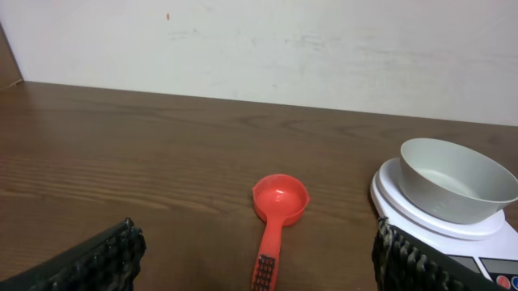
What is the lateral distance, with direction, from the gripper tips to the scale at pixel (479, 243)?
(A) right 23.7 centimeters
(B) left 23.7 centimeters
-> A
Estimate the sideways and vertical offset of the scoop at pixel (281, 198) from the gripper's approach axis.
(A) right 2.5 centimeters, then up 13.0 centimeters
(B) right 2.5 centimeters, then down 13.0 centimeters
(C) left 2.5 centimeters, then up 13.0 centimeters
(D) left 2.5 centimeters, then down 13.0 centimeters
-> B
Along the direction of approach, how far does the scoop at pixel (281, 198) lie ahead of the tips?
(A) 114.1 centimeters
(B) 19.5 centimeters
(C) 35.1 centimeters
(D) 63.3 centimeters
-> B
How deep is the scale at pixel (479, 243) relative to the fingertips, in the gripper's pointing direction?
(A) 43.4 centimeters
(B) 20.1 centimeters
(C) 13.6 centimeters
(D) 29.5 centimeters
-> C
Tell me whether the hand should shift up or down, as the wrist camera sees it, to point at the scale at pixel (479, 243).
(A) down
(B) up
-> A
